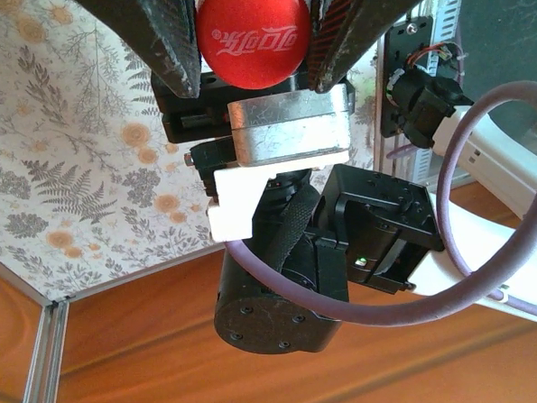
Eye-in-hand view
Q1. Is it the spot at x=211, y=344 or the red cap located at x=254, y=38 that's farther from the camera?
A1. The spot at x=211, y=344

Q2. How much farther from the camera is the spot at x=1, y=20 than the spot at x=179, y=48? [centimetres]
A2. 30.5 centimetres

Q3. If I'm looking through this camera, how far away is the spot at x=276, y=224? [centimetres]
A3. 20.1 centimetres

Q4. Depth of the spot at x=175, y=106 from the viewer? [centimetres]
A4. 17.5 centimetres

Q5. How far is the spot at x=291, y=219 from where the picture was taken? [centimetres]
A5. 19.9 centimetres

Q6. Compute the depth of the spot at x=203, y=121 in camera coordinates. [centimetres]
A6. 18.6 centimetres

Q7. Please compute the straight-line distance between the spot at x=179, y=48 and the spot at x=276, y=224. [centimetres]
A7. 14.0 centimetres

